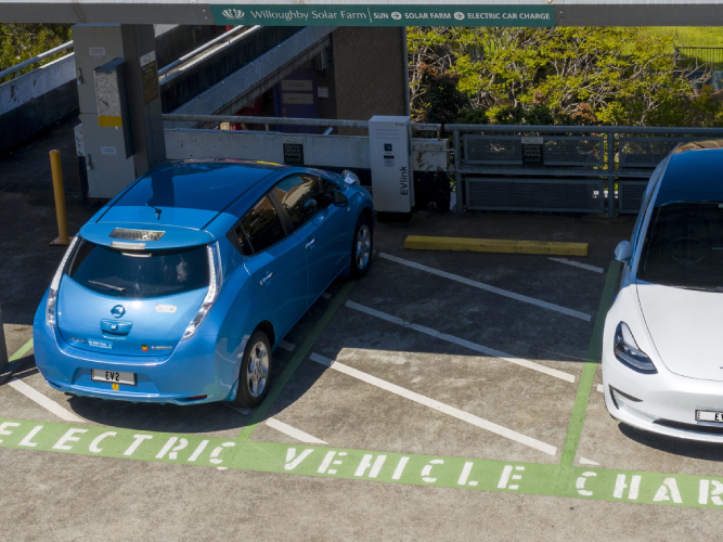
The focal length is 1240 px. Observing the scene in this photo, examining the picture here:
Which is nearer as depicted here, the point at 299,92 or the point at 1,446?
the point at 1,446

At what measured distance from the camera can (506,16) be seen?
7777 mm

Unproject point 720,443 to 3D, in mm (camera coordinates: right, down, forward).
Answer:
(2387, 1151, 8167)

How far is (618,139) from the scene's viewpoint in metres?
13.6

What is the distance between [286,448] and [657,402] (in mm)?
2572

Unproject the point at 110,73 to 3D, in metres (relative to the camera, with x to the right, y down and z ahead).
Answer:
(-2.64, -2.08, 13.23)

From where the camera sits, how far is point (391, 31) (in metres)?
24.9

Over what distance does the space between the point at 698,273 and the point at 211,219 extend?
3.60 metres

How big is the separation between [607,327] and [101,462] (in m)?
3.62

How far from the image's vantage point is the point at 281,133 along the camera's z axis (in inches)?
574

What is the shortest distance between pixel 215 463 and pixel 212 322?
0.98 m

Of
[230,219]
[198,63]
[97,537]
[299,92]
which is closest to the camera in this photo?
[97,537]

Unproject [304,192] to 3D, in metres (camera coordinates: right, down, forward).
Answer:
(-0.49, -0.68, 10.73)

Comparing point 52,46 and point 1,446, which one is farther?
point 52,46

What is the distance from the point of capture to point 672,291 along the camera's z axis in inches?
345

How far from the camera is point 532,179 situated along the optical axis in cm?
1378

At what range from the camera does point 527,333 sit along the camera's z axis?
10.4 metres

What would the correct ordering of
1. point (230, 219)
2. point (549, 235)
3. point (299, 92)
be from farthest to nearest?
1. point (299, 92)
2. point (549, 235)
3. point (230, 219)

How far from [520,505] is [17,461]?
3516 millimetres

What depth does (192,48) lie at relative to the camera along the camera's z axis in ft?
70.0

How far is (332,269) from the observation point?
36.2 feet

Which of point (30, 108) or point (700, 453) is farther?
point (30, 108)

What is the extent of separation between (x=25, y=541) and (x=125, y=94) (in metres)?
6.70
